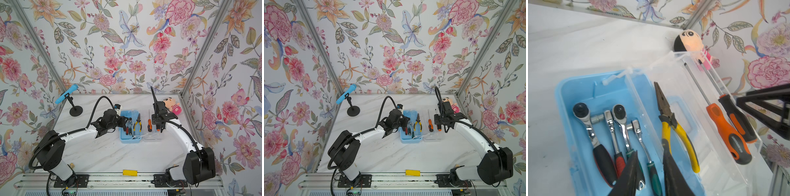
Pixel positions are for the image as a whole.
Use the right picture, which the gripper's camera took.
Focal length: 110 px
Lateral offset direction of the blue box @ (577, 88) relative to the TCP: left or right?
left
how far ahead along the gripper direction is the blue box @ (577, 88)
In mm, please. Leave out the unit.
109
